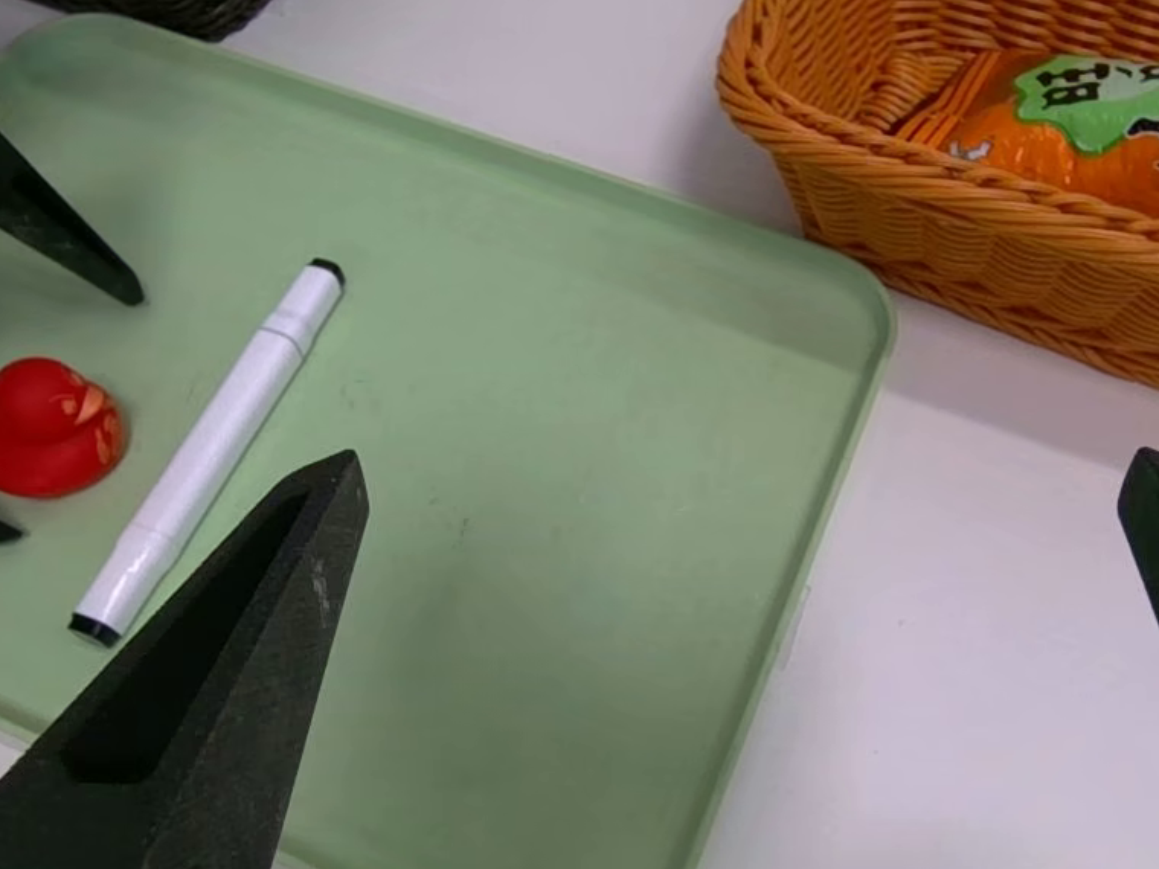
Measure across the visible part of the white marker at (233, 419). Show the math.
True size: about 14.9 cm
Edge pixels: (90, 636), (334, 266)
Size in the image = sqrt((334 - 90)^2 + (636 - 266)^2) = 443 px
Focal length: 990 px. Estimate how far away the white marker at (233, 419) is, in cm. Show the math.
Depth = focal length * true size / size in the image = 990 * 14.9 / 443 = 33.3 cm
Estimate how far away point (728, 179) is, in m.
0.402
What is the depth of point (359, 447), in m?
0.336
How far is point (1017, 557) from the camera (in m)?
0.327
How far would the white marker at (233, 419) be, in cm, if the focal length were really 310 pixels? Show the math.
Depth = focal length * true size / size in the image = 310 * 14.9 / 443 = 10.4 cm
